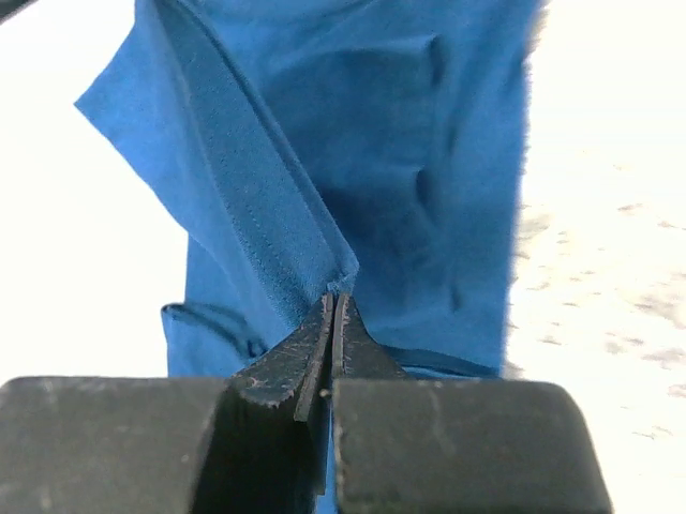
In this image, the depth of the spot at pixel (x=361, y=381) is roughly 34 mm.
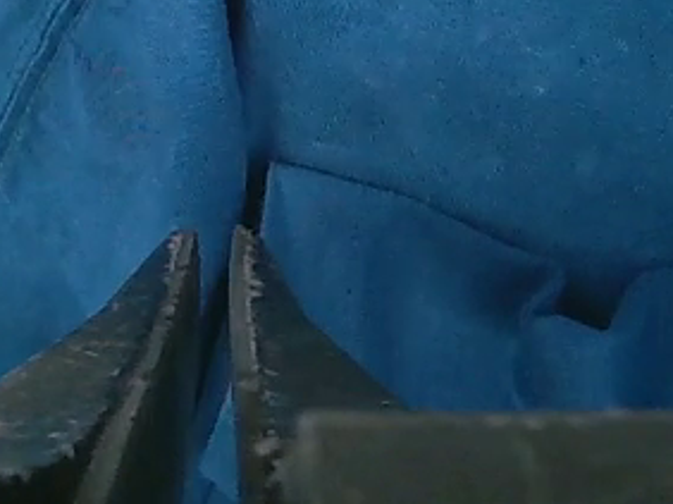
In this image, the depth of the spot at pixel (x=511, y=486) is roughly 34 mm.
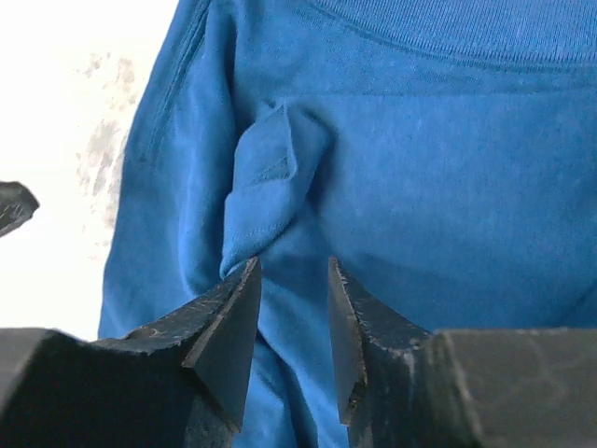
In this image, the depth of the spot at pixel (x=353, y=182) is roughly 153 mm.
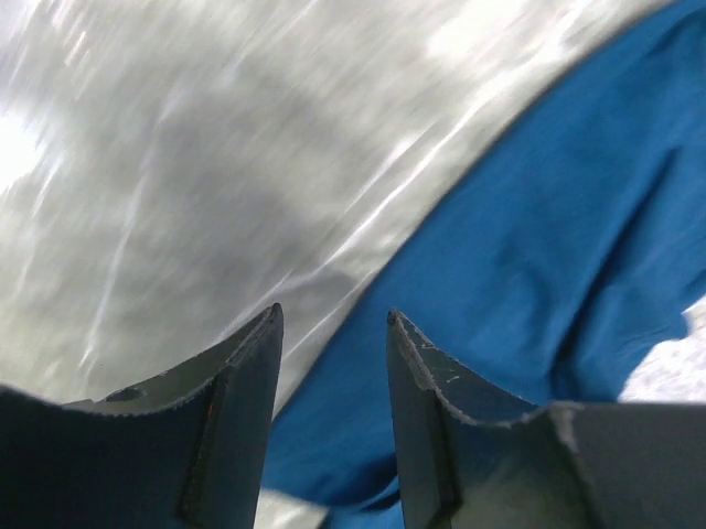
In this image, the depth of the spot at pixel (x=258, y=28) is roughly 127 mm.
